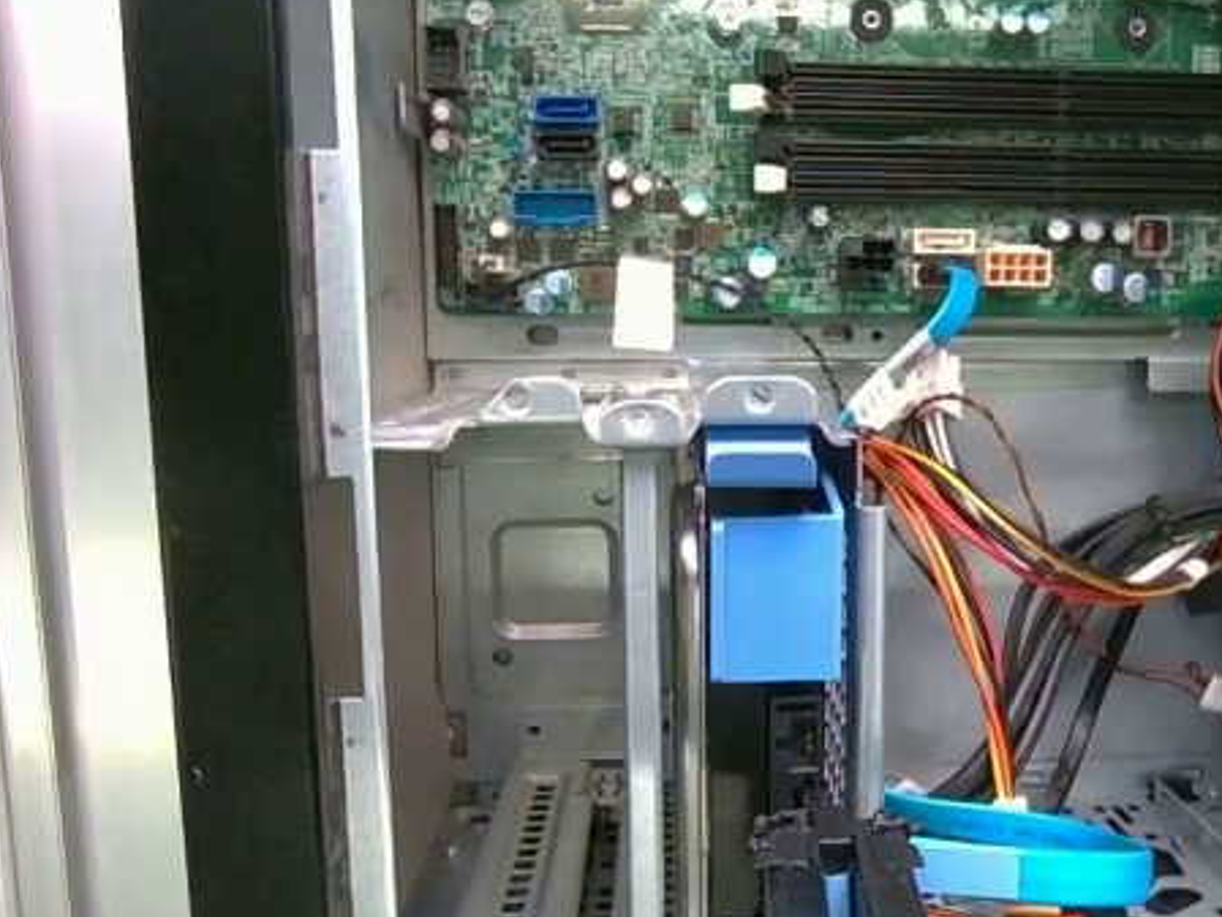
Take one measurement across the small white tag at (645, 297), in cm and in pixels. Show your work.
Actual size ≈ 2.2 cm
Opposite edges: (645, 259), (645, 349)
Size in the image = 349 - 259 = 90 px
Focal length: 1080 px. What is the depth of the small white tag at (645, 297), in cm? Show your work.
Distance = focal length × actual size / size in the image = 1080 × 2.2 / 90 = 26.4 cm
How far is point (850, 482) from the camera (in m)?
0.180
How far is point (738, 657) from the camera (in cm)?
17.2
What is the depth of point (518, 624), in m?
0.330
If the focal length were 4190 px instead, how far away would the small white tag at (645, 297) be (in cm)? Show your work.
Distance = focal length × actual size / size in the image = 4190 × 2.2 / 90 = 102.4 cm
